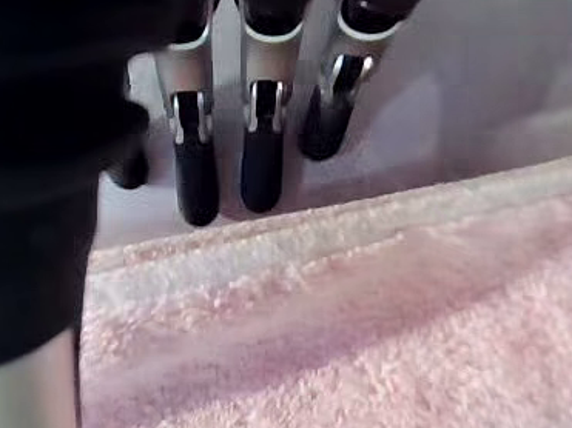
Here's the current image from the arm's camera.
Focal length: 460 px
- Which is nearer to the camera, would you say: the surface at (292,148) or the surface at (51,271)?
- the surface at (51,271)
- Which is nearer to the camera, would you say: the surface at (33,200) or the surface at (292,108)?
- the surface at (33,200)
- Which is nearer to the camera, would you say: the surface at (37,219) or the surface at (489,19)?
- the surface at (37,219)
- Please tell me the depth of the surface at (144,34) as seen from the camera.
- 6.0 cm
